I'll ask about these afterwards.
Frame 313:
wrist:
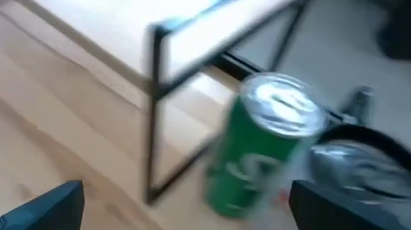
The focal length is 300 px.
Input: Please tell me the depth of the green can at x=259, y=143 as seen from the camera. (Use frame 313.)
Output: roughly 7 inches
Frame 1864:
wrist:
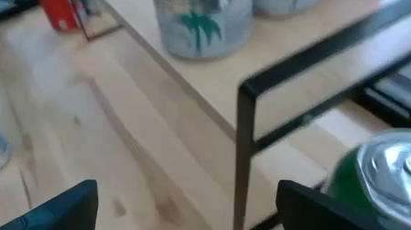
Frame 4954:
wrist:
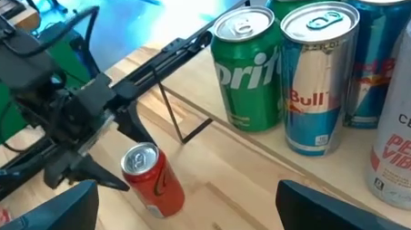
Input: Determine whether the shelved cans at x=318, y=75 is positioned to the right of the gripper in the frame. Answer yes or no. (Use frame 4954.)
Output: yes
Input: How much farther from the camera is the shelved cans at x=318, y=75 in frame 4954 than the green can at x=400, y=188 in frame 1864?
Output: 3 inches
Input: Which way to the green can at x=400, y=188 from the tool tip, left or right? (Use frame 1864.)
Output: right
